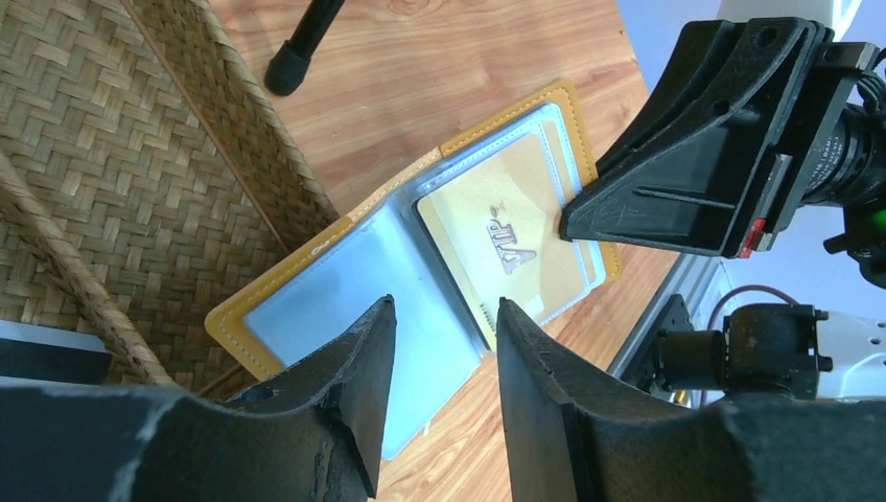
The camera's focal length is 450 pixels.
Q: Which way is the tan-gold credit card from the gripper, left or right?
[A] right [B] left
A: [A] right
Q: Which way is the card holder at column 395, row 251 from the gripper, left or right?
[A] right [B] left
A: [B] left
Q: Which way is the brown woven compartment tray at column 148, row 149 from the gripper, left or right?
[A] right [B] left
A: [B] left
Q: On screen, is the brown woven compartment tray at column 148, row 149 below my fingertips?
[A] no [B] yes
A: [A] no
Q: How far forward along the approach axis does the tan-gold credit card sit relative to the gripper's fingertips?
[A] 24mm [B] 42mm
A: [B] 42mm
